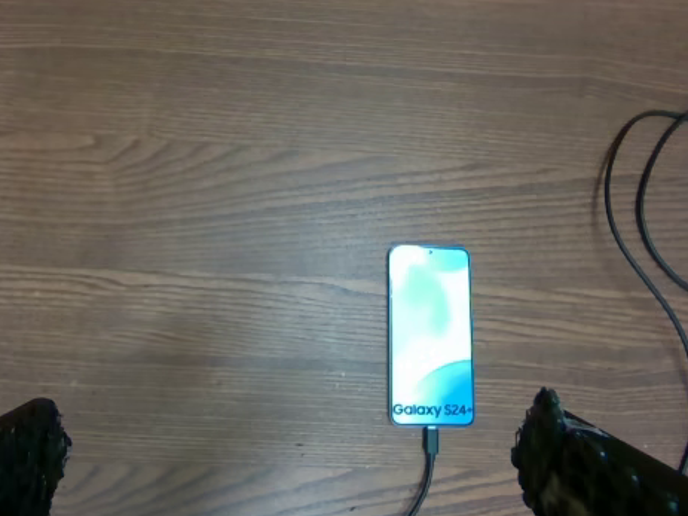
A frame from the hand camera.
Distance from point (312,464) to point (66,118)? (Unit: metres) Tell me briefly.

About 0.383m apart.

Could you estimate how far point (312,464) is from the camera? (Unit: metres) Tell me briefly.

I'd say 0.413m.

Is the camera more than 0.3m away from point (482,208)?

Yes.

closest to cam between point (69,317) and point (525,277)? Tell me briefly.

The nearer one is point (69,317).

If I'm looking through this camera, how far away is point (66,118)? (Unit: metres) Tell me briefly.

0.421m.

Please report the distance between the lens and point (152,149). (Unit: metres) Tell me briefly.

Somewhere near 0.431m.

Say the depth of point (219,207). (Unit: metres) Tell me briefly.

I'd say 0.433m.

